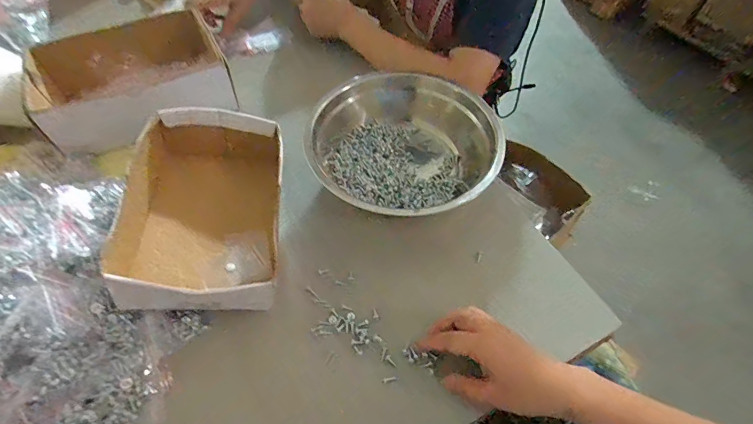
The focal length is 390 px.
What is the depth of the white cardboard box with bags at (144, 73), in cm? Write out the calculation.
Opposite edges: (24, 109), (226, 58)
Actual size ~ 31.2 cm
Size in pixels = sqrt((226 - 24)**2 + (109 - 58)**2) = 208 px
Distance = focal length * actual size / size in pixels = 390 * 31.2 / 208 = 58.5 cm
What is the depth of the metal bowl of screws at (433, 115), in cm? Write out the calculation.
Opposite edges: (303, 143), (505, 143)
Actual size ~ 26.6 cm
Size in pixels = 505 - 303 = 202 px
Distance = focal length * actual size / size in pixels = 390 * 26.6 / 202 = 51.4 cm
